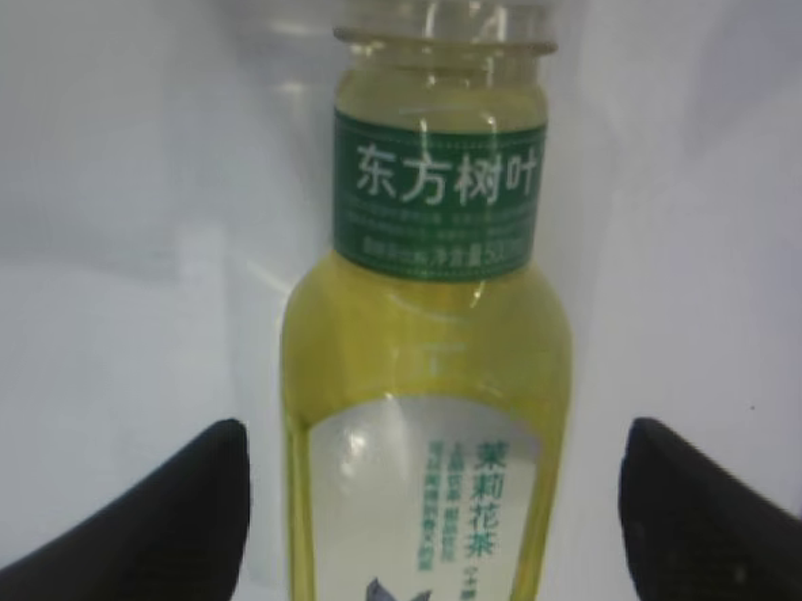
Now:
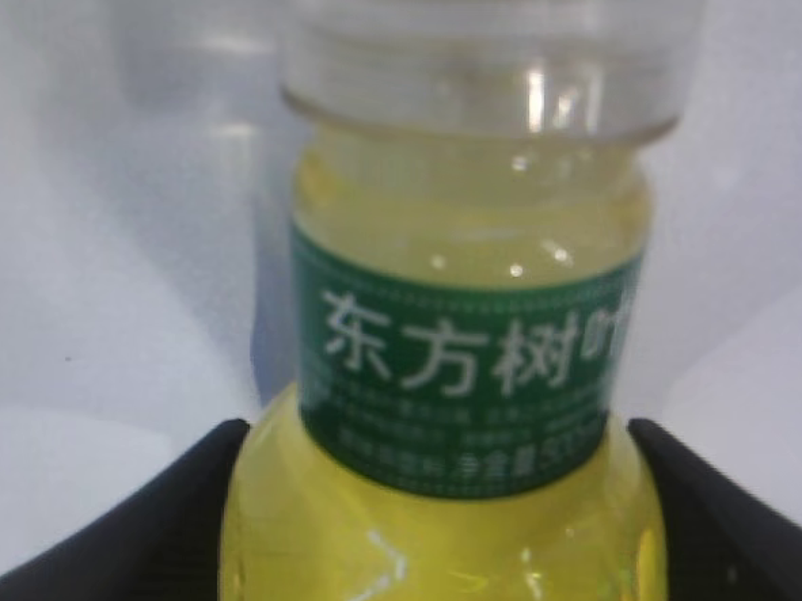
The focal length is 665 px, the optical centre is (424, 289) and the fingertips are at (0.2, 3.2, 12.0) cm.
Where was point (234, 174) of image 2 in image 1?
[291, 118]
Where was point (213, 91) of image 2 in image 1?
[282, 59]
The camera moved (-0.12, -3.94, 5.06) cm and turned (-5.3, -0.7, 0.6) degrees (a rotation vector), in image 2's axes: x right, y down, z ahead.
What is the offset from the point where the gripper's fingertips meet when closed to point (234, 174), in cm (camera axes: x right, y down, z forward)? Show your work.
Match in image 1: (291, 118)
Lens distortion: small
Without the rotation = (291, 118) rotated by (5.3, 0.7, -0.6) degrees = (294, 53)
Parallax in y = 53 − 174 = -121 px
Pixels from centre = 53 − 289 = -236 px
Depth = (focal length × move down − pixels from centre × move ahead) ÷ parallax = (665 × (-3.94) − (-236) × 5.06) ÷ (-121) = (-2620.1 − (-1194.16)) ÷ (-121) = -1425.94 ÷ (-121) = 11.8 cm
Right of the camera = (x − centre x) × depth ÷ focal length = (234 − 424) × 11.8 ÷ 665 = -3.4 cm
Down from the camera = (y − centre y) × depth ÷ focal length = (174 − 289) × 11.8 ÷ 665 = -2.0 cm
From the fingertips = (right, down, depth) − fingertips = (-3.4, -2.0, 11.8) − (0.2, 3.2, 12.0) = (-3.6, -5.2, -0.2) cm
Would closing now pinch that exact spot? no
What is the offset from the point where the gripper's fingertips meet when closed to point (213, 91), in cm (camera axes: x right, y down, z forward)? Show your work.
Match in image 1: (282, 59)
Lens distortion: small
Without the rotation = (282, 59) rotated by (5.3, 0.7, -0.6) degrees = (283, -10)
Parallax in y = -10 − 91 = -101 px
Pixels from centre = -10 − 289 = -299 px
Depth = (focal length × move down − pixels from centre × move ahead) ÷ parallax = (665 × (-3.94) − (-299) × 5.06) ÷ (-101) = (-2620.1 − (-1512.94)) ÷ (-101) = -1107.16 ÷ (-101) = 11.0 cm
Right of the camera = (x − centre x) × depth ÷ focal length = (213 − 424) × 11.0 ÷ 665 = -3.5 cm
Down from the camera = (y − centre y) × depth ÷ focal length = (91 − 289) × 11.0 ÷ 665 = -3.3 cm
From the fingertips = (right, down, depth) − fingertips = (-3.5, -3.3, 11.0) − (0.2, 3.2, 12.0) = (-3.7, -6.5, -1.0) cm
Would closing now pinch that exact spot? no
